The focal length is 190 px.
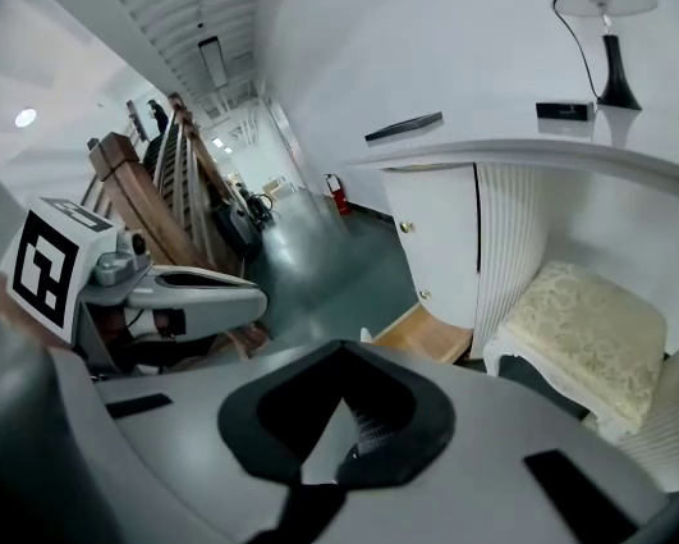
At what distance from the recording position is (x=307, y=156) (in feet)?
7.710

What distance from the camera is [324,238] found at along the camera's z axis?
1876mm

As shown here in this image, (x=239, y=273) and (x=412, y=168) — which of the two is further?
(x=239, y=273)

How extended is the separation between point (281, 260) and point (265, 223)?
1559 millimetres

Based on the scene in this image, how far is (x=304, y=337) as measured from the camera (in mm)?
1099

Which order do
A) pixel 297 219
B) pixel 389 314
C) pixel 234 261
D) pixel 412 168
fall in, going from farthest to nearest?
pixel 297 219 → pixel 234 261 → pixel 389 314 → pixel 412 168

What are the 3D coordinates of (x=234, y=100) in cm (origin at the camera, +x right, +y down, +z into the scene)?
(-199.8, -306.3, 253.7)

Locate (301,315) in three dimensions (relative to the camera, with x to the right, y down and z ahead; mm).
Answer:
(-245, 280, 1244)

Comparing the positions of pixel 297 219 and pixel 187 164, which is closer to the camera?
pixel 187 164

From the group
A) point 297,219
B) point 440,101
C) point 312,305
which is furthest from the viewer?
point 297,219

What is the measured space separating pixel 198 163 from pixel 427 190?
9.442 ft

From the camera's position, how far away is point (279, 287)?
1.573 meters

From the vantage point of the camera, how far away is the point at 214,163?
2.140 metres

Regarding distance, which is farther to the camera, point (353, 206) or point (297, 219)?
point (297, 219)

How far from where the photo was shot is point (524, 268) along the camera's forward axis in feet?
1.017

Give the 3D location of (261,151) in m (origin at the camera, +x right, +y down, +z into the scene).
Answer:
(-1.516, -2.237, 3.153)

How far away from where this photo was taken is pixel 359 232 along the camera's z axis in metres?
1.684

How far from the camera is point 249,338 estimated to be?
1089mm

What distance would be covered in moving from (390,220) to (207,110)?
3.955 metres

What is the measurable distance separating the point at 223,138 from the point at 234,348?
376.1 centimetres

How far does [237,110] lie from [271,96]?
1.178m

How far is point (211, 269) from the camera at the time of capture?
91.6cm

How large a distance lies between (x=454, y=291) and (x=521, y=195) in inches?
10.20
